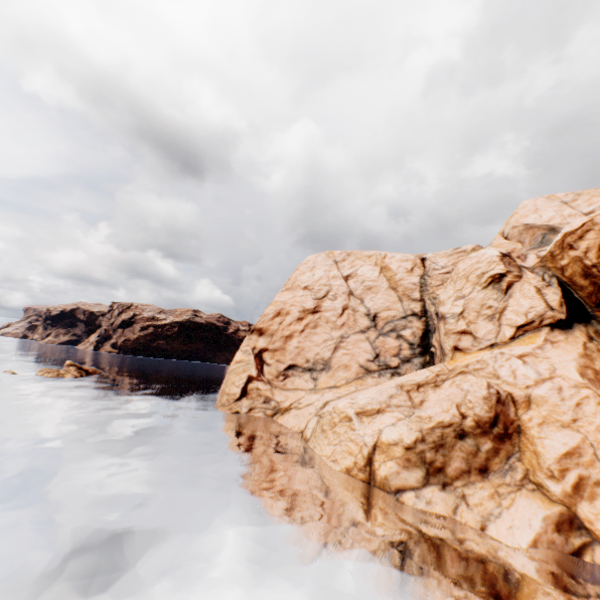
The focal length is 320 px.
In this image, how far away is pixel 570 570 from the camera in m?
16.3

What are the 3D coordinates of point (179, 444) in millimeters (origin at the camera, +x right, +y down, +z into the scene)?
(-9999, 12026, 26700)

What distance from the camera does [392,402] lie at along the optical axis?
2763 cm

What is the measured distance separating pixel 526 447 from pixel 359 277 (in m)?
37.2

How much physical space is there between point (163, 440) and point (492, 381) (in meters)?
27.5

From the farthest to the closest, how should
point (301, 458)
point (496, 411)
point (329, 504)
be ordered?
1. point (301, 458)
2. point (496, 411)
3. point (329, 504)

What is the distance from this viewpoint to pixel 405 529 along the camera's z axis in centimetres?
1816

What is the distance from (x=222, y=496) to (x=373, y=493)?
397 inches

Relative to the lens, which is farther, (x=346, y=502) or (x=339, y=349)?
(x=339, y=349)

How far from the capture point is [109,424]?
97.4 feet

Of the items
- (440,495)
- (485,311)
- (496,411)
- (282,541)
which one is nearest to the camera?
(282,541)

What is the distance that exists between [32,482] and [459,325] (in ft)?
125

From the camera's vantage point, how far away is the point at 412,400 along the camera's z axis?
27.9m

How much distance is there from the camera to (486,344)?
33.5 m

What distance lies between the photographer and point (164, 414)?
116ft

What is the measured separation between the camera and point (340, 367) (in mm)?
47379

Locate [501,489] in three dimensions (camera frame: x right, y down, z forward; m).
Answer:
(12.61, 11.90, 20.70)

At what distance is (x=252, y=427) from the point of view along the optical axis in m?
34.3

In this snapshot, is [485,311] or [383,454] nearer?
[383,454]

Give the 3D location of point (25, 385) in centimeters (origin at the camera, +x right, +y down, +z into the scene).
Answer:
(-3546, 1106, 4093)

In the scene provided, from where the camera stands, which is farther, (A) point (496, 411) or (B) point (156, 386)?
(B) point (156, 386)

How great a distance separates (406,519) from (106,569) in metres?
15.4

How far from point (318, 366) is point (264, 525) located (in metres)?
32.4
